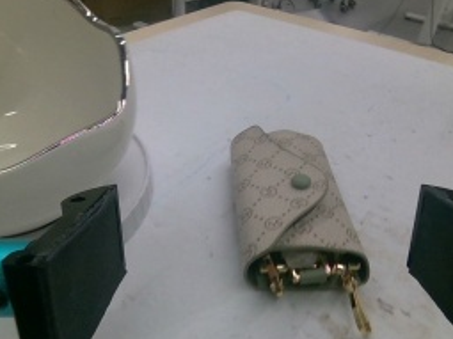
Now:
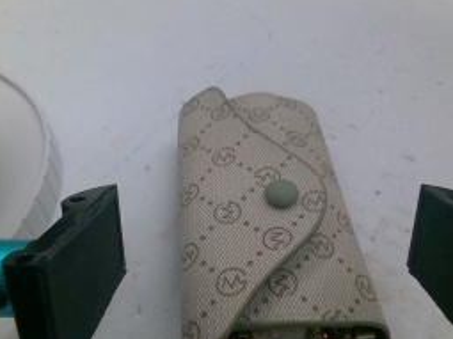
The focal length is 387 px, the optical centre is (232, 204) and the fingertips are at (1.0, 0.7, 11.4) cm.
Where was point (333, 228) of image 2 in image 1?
[332, 204]
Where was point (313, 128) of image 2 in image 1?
[320, 152]
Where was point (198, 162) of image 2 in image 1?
[247, 167]
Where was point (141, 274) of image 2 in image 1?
[210, 236]
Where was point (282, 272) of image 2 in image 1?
[302, 222]
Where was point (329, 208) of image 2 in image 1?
[330, 192]
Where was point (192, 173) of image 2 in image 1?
[245, 173]
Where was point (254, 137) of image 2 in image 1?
[283, 153]
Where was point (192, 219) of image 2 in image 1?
[247, 196]
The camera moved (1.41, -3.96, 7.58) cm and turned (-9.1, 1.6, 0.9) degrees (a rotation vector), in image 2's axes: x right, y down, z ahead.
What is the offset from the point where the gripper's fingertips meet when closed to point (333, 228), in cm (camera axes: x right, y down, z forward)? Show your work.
Same point in image 1: (332, 204)
Lens distortion: small
With the camera's turn undone = (332, 204) rotated by (9.1, -1.6, -0.9) degrees = (321, 141)
Parallax in y = 141 - 228 = -87 px
Pixels from centre = 141 - 204 = -63 px
Depth = (focal length · move down - pixels from centre · move ahead) / parallax = (387 · (-3.96) - (-63) · 7.58) / (-87) = (-1532.52 - (-477.54)) / (-87) = -1054.98 / (-87) = 12.1 cm
Right of the camera = (x - centre x) · depth / focal length = (333 - 232) · 12.1 / 387 = 3.2 cm
Down from the camera = (y - centre y) · depth / focal length = (228 - 204) · 12.1 / 387 = 0.8 cm
From the fingertips = (right, down, depth) - fingertips = (3.2, 0.8, 12.1) - (1.0, 0.7, 11.4) = (2.2, 0.1, 0.7) cm
Is that point where the fingertips would close? maybe
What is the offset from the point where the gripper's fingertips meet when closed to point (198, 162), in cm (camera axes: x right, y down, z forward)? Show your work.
Same point in image 1: (247, 167)
Lens distortion: small
With the camera's turn undone = (247, 167) rotated by (9.1, -1.6, -0.9) degrees = (235, 103)
Parallax in y = 103 - 162 = -59 px
Pixels from centre = 103 - 204 = -101 px
Depth = (focal length · move down - pixels from centre · move ahead) / parallax = (387 · (-3.96) - (-101) · 7.58) / (-59) = (-1532.52 - (-765.58)) / (-59) = -766.94 / (-59) = 13.0 cm
Right of the camera = (x - centre x) · depth / focal length = (198 - 232) · 13.0 / 387 = -1.1 cm
Down from the camera = (y - centre y) · depth / focal length = (162 - 204) · 13.0 / 387 = -1.4 cm
From the fingertips = (right, down, depth) - fingertips = (-1.1, -1.4, 13.0) - (1.0, 0.7, 11.4) = (-2.1, -2.1, 1.6) cm
Is that point where the fingertips would close? no
